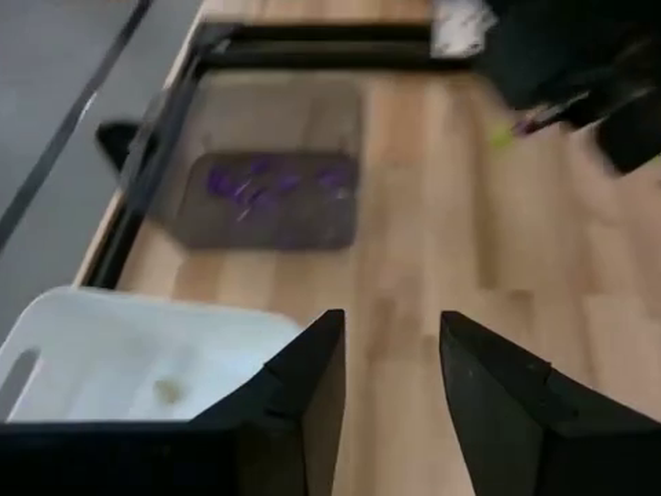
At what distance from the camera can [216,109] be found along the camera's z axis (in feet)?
1.679

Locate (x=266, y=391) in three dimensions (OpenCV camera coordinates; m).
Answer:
(-0.009, 0.021, 0.066)

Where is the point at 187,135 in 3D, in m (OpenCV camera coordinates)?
(-0.150, -0.118, 0.479)

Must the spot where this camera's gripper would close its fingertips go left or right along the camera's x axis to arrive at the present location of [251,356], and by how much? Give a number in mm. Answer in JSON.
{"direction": "left", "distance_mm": 76}

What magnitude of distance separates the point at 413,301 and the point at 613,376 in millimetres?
158

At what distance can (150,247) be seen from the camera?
425mm

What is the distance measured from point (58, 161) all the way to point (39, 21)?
1029 mm

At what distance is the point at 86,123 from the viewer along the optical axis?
183.8 centimetres

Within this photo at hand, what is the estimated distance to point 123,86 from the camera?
6.353ft

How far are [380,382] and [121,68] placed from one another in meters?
2.115

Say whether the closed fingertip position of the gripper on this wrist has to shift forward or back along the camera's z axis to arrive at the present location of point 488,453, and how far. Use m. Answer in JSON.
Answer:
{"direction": "back", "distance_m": 0.033}

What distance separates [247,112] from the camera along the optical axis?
0.503 meters

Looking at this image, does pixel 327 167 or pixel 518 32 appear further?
pixel 327 167

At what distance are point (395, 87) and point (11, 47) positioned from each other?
2.409 m

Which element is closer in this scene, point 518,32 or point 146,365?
point 518,32

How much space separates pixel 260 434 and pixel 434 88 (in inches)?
20.28

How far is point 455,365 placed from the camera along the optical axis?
0.091m

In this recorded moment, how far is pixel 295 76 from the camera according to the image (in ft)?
1.719

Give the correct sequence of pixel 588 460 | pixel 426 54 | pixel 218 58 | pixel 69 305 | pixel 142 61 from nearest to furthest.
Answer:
pixel 588 460, pixel 69 305, pixel 426 54, pixel 218 58, pixel 142 61

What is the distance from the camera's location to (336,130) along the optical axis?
0.463 metres

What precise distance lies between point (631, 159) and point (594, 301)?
128 mm

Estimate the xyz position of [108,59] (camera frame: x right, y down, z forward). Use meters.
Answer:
(-0.995, -0.843, 2.046)

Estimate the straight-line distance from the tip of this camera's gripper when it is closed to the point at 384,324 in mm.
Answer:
255

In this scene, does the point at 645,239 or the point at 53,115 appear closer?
the point at 645,239

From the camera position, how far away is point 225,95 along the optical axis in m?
0.522

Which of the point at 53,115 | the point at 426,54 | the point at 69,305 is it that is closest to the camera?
the point at 69,305

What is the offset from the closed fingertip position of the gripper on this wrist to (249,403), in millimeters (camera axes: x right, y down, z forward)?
(-27, 2, -46)
